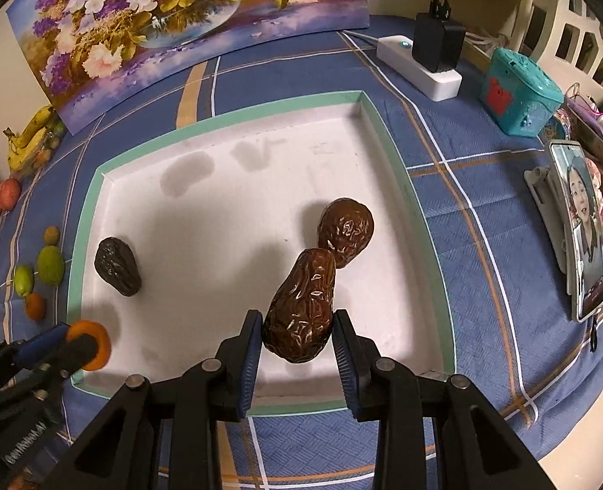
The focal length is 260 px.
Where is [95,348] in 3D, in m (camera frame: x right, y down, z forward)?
(-0.140, 0.070, 0.121)

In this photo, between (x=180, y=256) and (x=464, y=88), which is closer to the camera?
(x=180, y=256)

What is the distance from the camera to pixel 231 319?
0.543 ft

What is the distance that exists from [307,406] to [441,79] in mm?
319

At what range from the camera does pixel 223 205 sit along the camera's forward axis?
19.9cm

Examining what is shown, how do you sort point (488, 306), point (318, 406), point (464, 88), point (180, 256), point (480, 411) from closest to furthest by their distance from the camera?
1. point (480, 411)
2. point (318, 406)
3. point (488, 306)
4. point (180, 256)
5. point (464, 88)

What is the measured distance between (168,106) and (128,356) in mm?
297

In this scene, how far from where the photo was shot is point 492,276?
6.03 inches

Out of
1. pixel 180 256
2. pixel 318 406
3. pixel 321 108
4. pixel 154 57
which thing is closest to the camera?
pixel 318 406

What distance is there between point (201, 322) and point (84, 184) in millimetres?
275

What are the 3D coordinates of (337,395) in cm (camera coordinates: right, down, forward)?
(2.3, 9.5, 14.0)

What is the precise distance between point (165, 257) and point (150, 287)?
28 mm

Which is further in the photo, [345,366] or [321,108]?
[321,108]

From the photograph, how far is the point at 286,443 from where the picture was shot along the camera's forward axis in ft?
0.430

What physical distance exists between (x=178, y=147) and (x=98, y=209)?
0.113 m

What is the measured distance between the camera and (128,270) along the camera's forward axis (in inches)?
6.58

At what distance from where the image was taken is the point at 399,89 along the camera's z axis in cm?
23.3

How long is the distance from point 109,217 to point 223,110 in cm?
17.0

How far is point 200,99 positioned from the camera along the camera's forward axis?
0.256m

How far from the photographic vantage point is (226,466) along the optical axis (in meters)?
0.125

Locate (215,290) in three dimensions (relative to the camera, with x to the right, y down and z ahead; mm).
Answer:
(-61, 33, 174)

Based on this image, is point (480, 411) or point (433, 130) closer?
point (480, 411)

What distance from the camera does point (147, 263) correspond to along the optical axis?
19.0cm
